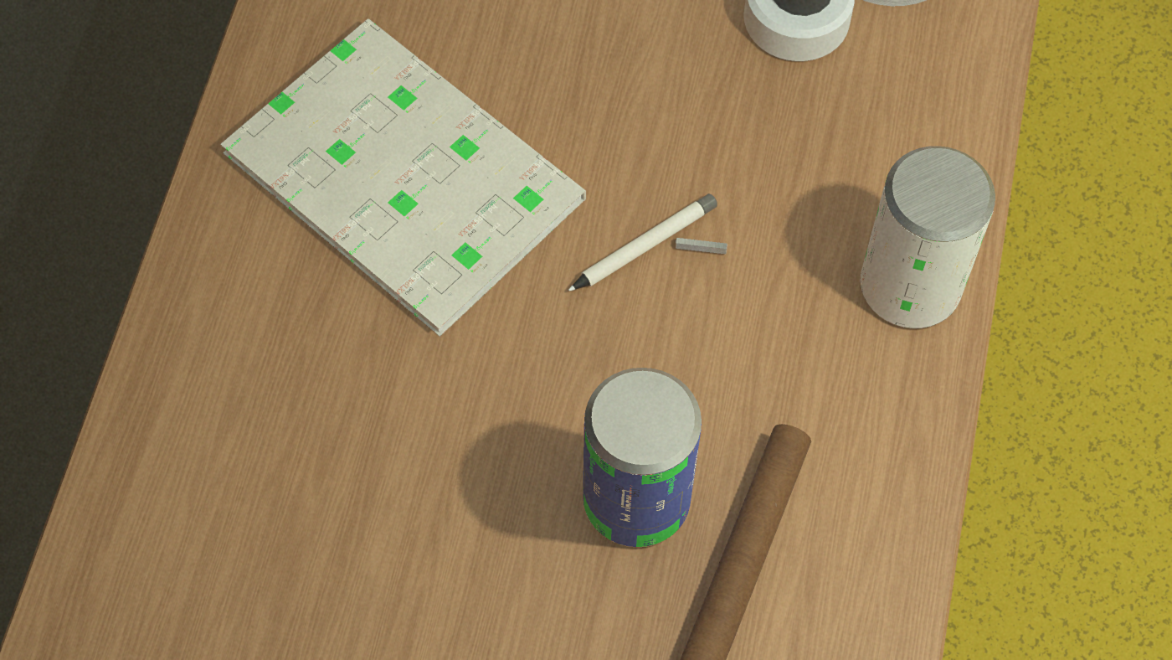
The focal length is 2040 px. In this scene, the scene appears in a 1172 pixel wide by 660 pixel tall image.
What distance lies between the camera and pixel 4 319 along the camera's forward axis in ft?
5.181

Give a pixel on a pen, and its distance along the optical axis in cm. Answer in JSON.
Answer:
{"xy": [645, 242], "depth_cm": 132.3}

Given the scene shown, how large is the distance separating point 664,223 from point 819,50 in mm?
172

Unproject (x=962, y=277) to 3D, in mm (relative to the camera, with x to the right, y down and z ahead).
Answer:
(232, -32, 1258)

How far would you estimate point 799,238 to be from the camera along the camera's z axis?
1.337m

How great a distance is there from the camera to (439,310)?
1.297 meters

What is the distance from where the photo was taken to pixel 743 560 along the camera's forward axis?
120.8cm

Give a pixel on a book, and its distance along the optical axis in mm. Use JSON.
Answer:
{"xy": [403, 175], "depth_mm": 1342}

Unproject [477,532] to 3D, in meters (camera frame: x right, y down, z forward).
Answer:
(-0.066, 0.123, 1.242)

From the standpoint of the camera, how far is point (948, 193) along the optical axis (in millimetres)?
1211

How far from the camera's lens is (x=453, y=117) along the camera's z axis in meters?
1.363

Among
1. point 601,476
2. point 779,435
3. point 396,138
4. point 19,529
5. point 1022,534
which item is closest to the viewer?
point 601,476

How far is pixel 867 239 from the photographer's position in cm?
133.7

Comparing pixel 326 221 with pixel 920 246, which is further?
pixel 326 221

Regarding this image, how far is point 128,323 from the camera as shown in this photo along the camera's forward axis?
130.4 centimetres

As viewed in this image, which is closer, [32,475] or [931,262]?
[931,262]

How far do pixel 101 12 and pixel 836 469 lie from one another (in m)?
0.757

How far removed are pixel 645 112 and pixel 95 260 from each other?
605 mm

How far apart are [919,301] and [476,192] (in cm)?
29.7
